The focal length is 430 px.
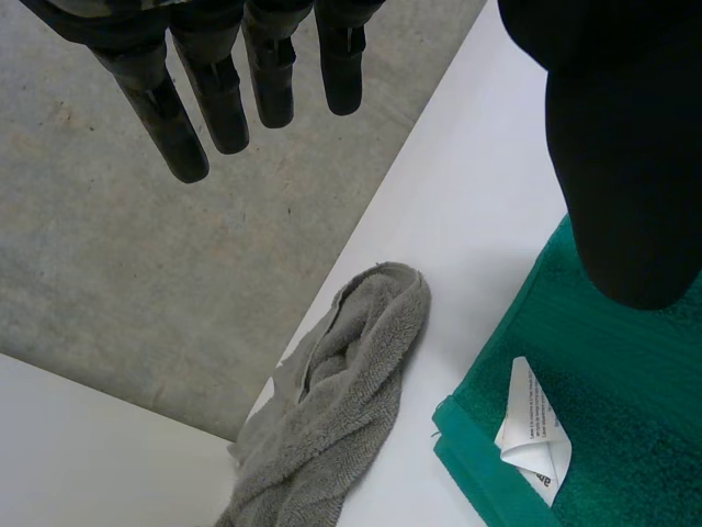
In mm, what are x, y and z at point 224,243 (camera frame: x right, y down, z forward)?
(-185, -35, 624)

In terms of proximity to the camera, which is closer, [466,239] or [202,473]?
[466,239]

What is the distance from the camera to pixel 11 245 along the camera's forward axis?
559 mm

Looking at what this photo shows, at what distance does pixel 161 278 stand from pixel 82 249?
0.11 meters

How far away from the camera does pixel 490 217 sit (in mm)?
324

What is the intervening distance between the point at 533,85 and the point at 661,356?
0.28 metres

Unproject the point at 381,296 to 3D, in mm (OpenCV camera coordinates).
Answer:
(24, 25, 358)

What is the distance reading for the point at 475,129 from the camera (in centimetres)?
43.3

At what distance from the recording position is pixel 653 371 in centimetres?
16.7

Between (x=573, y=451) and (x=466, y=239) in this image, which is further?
(x=466, y=239)

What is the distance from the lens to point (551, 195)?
0.902 ft

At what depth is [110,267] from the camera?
0.59m

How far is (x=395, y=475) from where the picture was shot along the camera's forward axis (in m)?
0.27

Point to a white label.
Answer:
(533, 427)

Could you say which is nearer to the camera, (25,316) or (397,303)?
(397,303)

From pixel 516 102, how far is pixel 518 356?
0.833ft

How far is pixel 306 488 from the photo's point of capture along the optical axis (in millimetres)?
309

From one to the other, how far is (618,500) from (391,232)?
14.81 inches
